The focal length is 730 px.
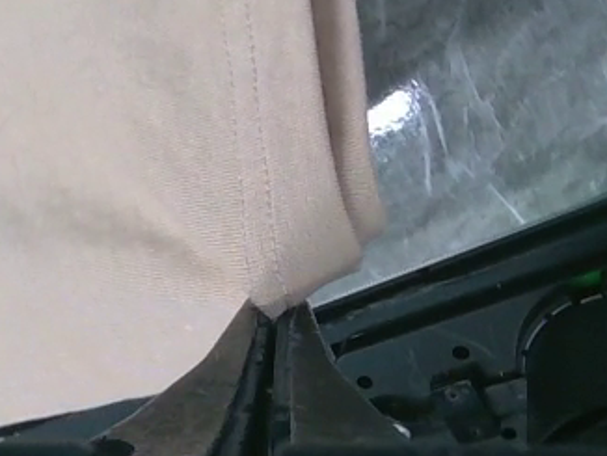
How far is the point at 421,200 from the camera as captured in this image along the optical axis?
25.0cm

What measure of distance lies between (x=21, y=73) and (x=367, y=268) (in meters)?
0.143

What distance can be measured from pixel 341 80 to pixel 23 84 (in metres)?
0.128

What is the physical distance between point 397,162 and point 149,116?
86mm

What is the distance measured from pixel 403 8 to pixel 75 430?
0.253 m

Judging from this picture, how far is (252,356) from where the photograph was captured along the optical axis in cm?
10.7

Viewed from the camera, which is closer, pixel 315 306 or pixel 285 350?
pixel 285 350

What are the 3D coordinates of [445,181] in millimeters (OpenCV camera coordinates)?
(47, -16, 244)

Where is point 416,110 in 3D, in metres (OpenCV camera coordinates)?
(0.036, -0.038, 0.235)

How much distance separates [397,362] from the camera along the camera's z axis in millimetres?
276

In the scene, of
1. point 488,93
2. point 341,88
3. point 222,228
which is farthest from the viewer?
point 222,228

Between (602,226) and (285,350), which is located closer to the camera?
(285,350)

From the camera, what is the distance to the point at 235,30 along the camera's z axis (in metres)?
0.222

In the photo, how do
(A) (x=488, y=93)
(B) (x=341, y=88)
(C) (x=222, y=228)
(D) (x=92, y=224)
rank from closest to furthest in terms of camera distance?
1. (B) (x=341, y=88)
2. (A) (x=488, y=93)
3. (C) (x=222, y=228)
4. (D) (x=92, y=224)

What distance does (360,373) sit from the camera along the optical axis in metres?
0.280

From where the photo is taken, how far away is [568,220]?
0.240 metres

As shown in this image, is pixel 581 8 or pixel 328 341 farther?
pixel 328 341

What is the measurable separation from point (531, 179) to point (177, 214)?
12.3cm

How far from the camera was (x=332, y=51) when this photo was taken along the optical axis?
7.97 inches

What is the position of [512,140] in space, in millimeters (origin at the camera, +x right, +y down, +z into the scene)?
(66, -28, 232)

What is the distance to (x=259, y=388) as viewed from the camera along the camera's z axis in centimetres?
9.7

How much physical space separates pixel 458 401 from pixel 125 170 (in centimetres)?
15.1

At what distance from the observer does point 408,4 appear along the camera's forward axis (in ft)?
0.720
